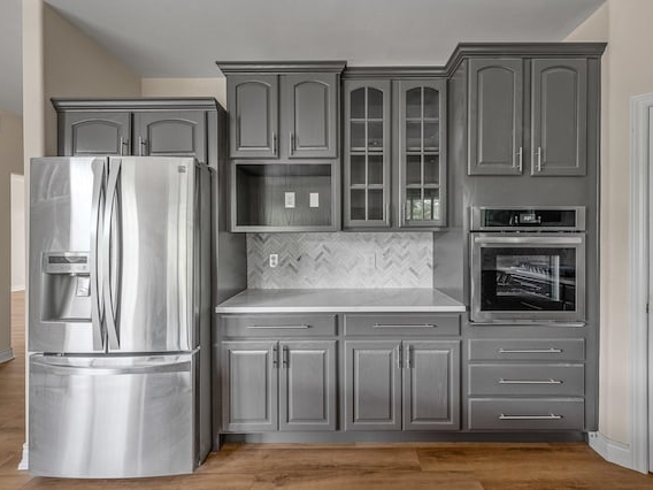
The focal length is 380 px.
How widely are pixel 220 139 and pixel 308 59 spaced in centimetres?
112

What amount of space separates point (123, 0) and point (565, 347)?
358 centimetres

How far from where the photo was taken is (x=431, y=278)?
3271 millimetres

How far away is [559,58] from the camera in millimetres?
2461

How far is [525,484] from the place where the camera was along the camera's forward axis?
218 cm

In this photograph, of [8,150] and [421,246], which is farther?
[8,150]

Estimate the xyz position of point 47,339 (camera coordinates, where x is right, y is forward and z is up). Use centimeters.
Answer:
(-162, 229, -55)

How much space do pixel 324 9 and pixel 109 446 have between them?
2.95 meters

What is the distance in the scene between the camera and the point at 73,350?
7.45 feet

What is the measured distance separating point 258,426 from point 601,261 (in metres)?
2.50

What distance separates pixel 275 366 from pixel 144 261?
105cm

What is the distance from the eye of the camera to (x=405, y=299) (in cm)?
277

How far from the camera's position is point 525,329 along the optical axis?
2.49m

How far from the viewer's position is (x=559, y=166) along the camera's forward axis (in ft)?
8.09

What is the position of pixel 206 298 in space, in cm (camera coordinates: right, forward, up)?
(-78, 254, -35)

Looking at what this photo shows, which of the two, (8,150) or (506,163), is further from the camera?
(8,150)

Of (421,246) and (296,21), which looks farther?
(421,246)

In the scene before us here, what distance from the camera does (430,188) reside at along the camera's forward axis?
9.22 feet

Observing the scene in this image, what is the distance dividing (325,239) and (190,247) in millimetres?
1267

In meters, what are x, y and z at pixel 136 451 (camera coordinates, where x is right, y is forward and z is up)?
(-1.09, 2.23, -1.18)

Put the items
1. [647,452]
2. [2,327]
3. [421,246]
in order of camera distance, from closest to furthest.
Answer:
[647,452], [421,246], [2,327]

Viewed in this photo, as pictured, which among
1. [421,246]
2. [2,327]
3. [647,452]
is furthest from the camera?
[2,327]

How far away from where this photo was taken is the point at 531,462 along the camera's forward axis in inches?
93.5
